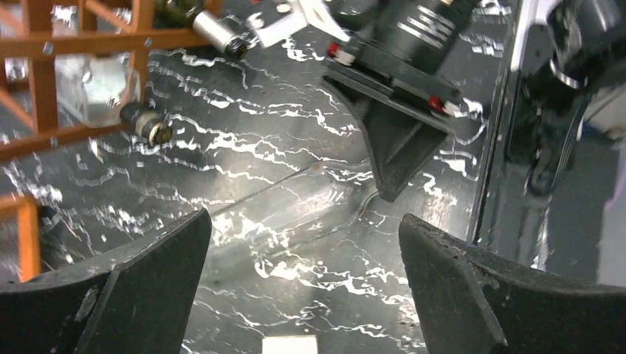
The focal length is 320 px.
Operator: Exchanging the dark bottle located at <181, 15> with the wine bottle located at <311, 204>, does the dark bottle located at <181, 15> travel toward the image's right or left side?
Robot: Right.
Operator: Answer true or false: the wine bottle located at <311, 204> is to the left of the dark bottle located at <181, 15>.
Robot: False.
